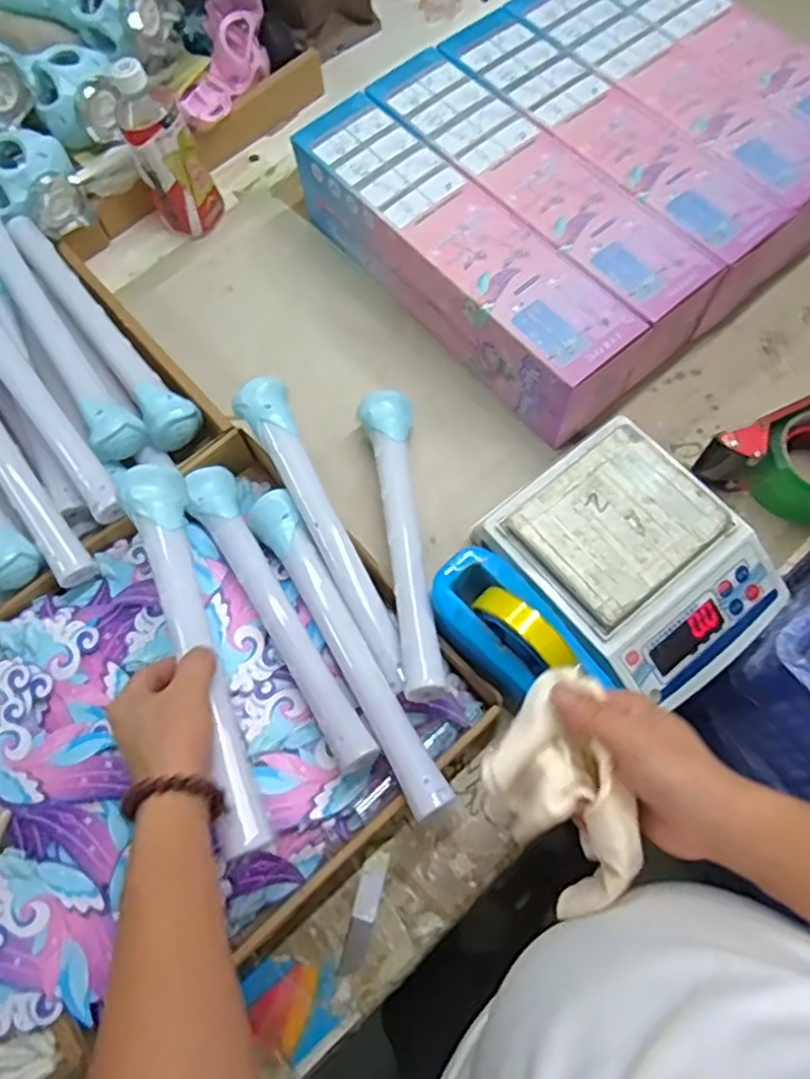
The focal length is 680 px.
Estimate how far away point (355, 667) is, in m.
0.54
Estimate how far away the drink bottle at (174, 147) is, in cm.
73.6
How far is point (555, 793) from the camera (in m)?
0.38
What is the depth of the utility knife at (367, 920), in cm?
54.8
